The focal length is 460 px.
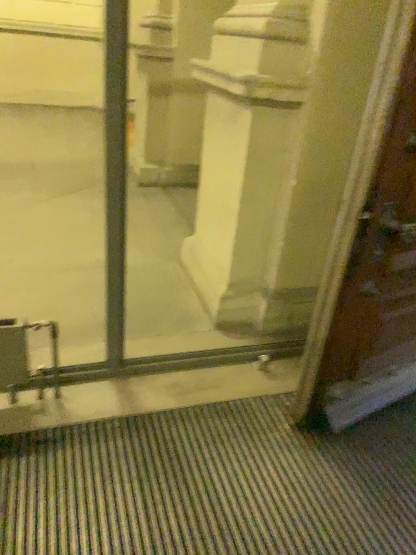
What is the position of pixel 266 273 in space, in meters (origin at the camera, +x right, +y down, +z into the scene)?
(0.34, 0.01, 2.59)

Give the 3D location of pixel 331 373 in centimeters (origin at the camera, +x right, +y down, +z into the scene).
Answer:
(51, 41, 187)

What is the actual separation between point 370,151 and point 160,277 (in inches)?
74.4

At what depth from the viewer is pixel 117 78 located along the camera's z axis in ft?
5.24

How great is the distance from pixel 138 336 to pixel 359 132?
1539 millimetres

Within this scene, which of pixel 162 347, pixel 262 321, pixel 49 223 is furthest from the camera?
pixel 49 223

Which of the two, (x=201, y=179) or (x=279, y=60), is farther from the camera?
(x=201, y=179)

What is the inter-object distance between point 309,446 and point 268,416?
0.22m

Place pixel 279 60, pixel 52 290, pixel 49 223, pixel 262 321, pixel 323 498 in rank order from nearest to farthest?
pixel 323 498
pixel 279 60
pixel 262 321
pixel 52 290
pixel 49 223

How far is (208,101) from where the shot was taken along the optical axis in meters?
2.82

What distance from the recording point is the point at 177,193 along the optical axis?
15.5 ft

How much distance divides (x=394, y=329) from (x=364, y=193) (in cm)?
78

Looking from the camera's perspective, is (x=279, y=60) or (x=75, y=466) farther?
(x=279, y=60)

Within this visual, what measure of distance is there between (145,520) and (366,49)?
82.7 inches

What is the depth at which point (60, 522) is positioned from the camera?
4.91 ft

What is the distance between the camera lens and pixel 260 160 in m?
2.30

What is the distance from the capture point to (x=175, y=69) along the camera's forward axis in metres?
4.38

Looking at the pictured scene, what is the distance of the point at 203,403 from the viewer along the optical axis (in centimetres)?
206

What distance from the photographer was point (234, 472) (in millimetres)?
1744

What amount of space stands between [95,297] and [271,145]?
1.35 meters

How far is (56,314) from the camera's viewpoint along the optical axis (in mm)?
2574

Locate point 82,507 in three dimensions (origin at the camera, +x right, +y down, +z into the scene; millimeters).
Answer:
(-423, 800, 1557)

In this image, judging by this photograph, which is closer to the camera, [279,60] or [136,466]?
[136,466]
